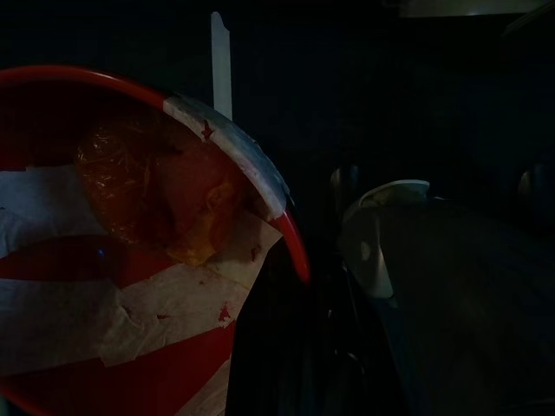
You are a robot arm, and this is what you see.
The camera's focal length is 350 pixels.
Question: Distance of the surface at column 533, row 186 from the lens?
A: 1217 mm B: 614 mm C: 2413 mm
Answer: B: 614 mm

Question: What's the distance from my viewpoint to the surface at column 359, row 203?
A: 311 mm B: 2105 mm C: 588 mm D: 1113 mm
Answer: A: 311 mm

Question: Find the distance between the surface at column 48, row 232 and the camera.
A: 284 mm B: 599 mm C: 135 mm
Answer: C: 135 mm

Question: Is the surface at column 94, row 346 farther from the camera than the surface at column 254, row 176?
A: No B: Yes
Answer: B: Yes

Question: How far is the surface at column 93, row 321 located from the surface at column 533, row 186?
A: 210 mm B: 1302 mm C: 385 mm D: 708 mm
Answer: D: 708 mm

